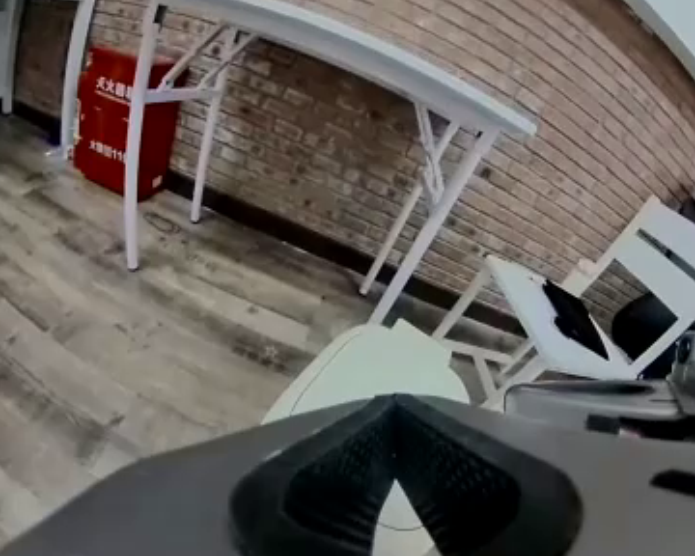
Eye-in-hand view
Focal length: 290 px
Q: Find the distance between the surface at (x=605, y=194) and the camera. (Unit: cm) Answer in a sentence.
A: The camera sees the surface at (x=605, y=194) at a depth of 86.8cm.
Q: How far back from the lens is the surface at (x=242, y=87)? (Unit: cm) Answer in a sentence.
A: The z-distance from the camera to the surface at (x=242, y=87) is 89.9cm.
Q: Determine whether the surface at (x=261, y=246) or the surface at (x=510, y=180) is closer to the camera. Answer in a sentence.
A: Of the surface at (x=261, y=246) and the surface at (x=510, y=180), the camera is closer to the surface at (x=510, y=180).
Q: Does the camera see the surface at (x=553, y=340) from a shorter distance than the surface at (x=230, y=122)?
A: yes
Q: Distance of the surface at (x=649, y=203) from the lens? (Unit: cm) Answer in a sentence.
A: The estimated depth of the surface at (x=649, y=203) from the camera is 59.6cm.
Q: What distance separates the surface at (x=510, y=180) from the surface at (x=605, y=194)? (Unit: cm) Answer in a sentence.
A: From the surface at (x=510, y=180) to the surface at (x=605, y=194) it is 43.7cm.
